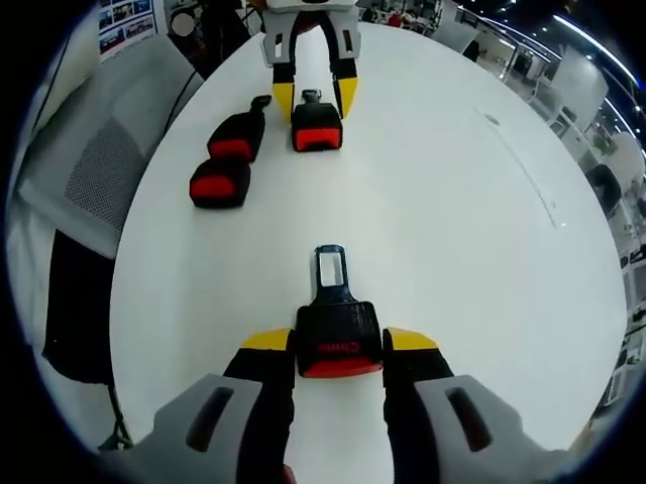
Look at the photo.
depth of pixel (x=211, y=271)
~0.149 metres
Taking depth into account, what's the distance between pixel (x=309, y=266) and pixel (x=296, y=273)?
~0.011 metres
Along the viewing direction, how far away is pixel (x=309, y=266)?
~0.156 metres
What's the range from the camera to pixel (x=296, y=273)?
~0.153 metres
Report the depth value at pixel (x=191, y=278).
~0.144 metres
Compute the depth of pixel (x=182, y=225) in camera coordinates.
~0.166 metres
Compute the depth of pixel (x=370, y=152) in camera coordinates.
~0.218 metres
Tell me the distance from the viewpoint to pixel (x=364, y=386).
~0.118 metres
